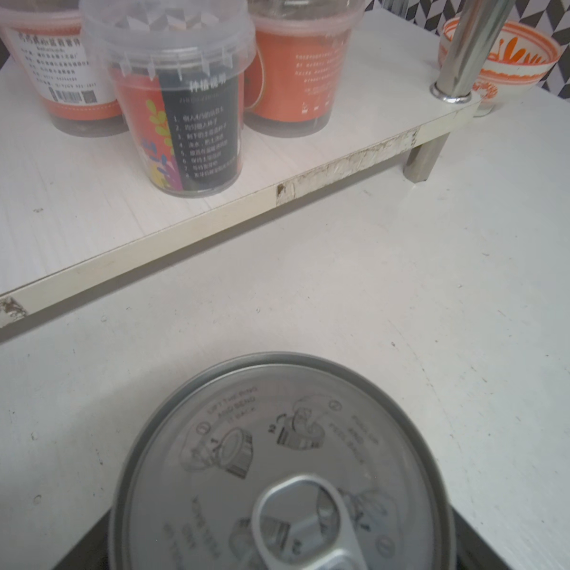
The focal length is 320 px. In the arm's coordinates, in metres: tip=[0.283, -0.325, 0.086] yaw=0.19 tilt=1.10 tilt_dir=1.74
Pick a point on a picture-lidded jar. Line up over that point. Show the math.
Picture-lidded jar: at (175, 50)
Where the gripper would land: (256, 508)
Error right in the picture ≈ -0.034 m
Error up in the picture ≈ 0.127 m
Picture right, in the arm's axes = (cos(yaw), sin(yaw)) = (cos(0.19), sin(0.19)) = (0.982, 0.189)
Picture up, in the arm's axes = (-sin(yaw), cos(yaw)) = (-0.189, 0.982)
Move = error right × picture right + error up × picture up = -0.034 × (0.982, 0.189) + 0.127 × (-0.189, 0.982) = (-0.057, 0.118) m
Target = tip + move = (0.283, -0.325) + (-0.057, 0.118) = (0.226, -0.207) m
Distance to move = √((-0.057)² + 0.118²) = 0.131 m
Lined up already (within 0.02 m)? 0.131 ≥ 0.02, so no
